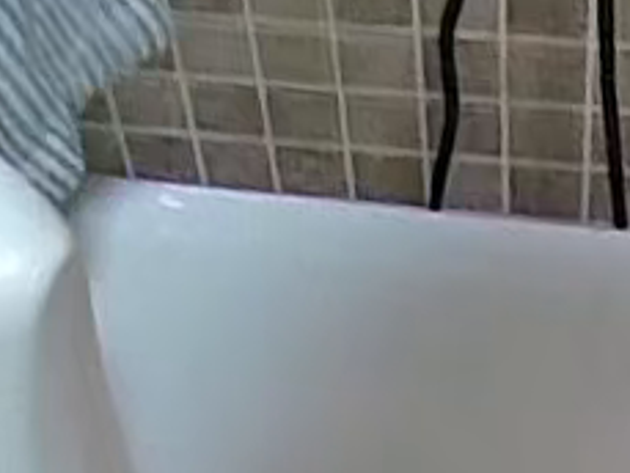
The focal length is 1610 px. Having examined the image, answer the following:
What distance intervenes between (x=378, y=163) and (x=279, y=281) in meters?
0.16

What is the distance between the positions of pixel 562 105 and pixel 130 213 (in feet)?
0.72

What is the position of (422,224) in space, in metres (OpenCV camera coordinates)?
(0.045, -0.005, 0.672)

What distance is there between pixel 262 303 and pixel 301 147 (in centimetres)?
16.4

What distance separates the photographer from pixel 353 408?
2.393 feet

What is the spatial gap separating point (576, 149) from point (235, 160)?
7.49 inches

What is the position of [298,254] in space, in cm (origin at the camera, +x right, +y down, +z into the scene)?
(-0.7, 0.8, 69.2)

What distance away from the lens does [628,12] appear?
722 mm

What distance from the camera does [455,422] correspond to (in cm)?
71.9

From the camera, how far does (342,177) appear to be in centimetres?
86.1

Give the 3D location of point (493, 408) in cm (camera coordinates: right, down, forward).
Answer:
(7.9, 7.6, 71.0)

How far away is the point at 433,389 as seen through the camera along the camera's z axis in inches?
28.12

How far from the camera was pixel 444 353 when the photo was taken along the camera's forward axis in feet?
2.31

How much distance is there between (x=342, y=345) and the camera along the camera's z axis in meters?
0.71

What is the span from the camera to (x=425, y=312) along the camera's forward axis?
69.2 centimetres

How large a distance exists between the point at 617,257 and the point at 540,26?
142 millimetres

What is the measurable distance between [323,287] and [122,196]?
9.5cm

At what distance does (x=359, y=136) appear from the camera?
2.733 ft
